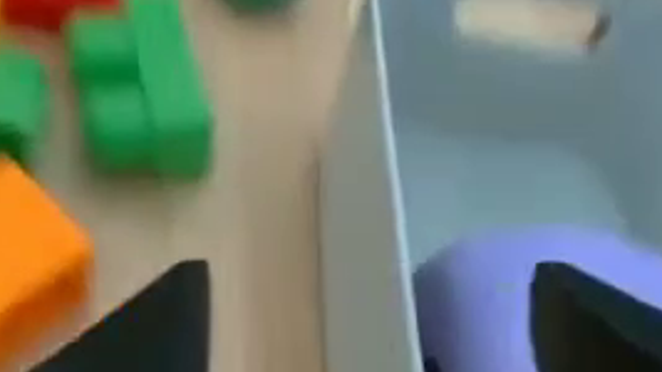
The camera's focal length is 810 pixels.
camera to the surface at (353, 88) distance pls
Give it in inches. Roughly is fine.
10

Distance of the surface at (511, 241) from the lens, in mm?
192

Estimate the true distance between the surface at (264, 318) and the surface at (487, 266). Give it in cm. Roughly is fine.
9

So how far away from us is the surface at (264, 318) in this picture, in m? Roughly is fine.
0.25

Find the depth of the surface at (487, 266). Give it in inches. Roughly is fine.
7

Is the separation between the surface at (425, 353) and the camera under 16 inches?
Yes.

